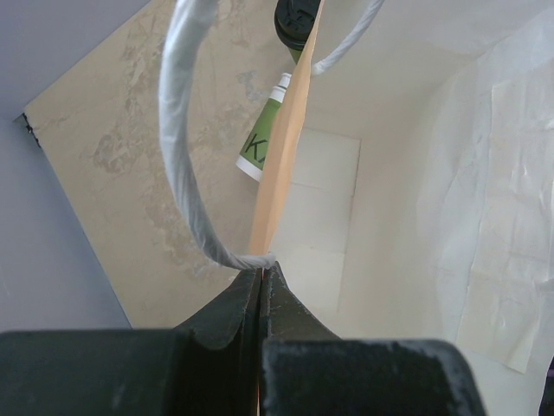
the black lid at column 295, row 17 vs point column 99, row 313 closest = The black lid at column 295, row 17
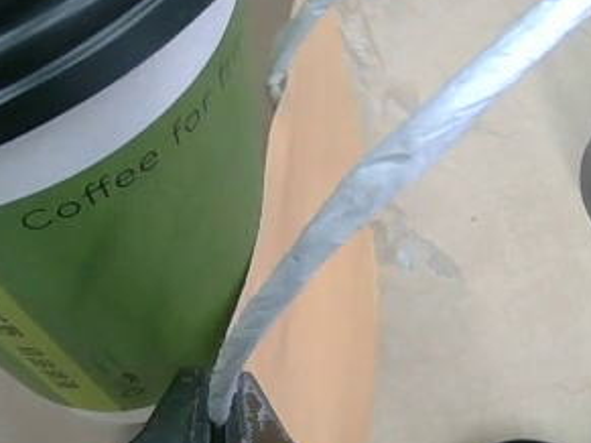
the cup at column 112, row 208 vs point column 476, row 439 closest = The cup at column 112, row 208
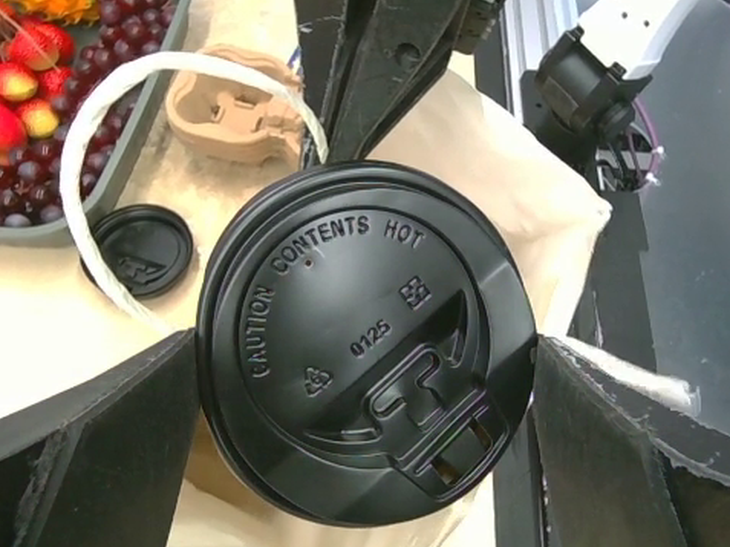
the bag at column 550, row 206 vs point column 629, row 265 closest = The bag at column 550, row 206
